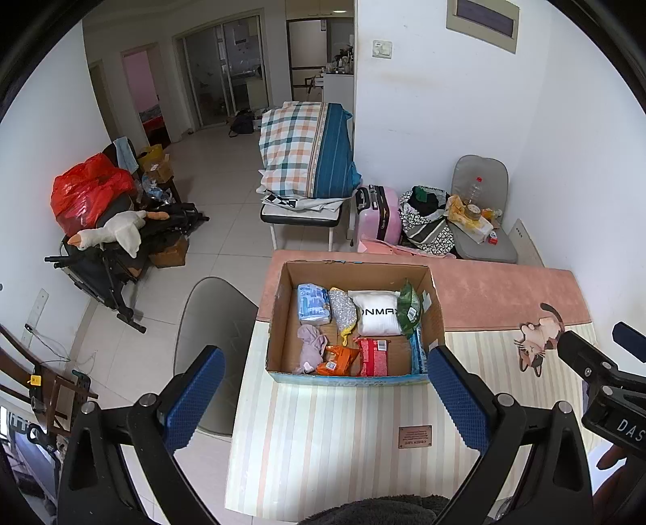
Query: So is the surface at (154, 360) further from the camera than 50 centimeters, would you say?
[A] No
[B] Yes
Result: B
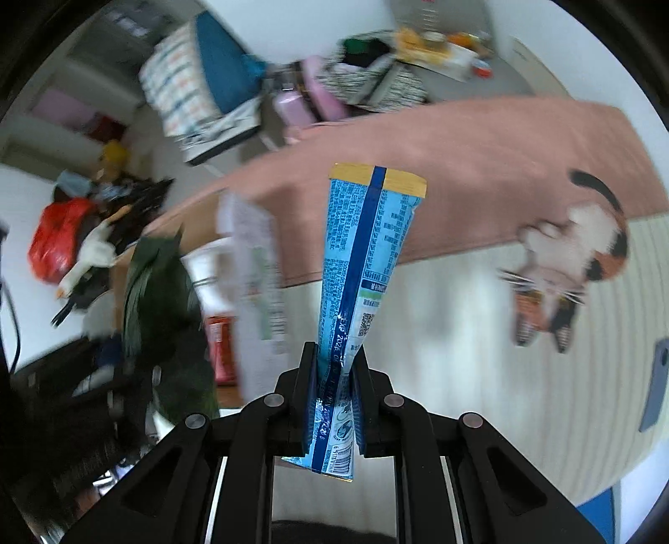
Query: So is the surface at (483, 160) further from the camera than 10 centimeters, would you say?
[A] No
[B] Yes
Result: B
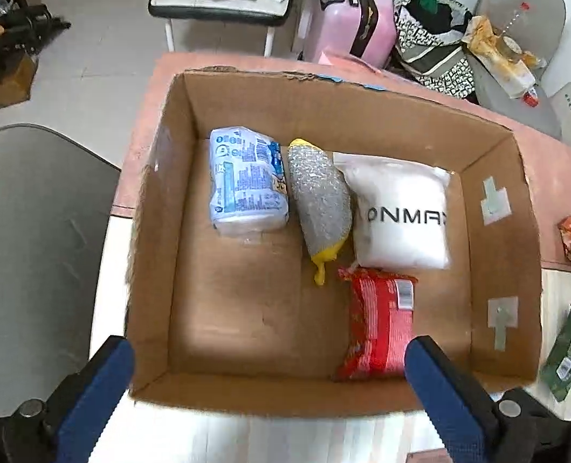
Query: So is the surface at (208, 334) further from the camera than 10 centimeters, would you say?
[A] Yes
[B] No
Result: A
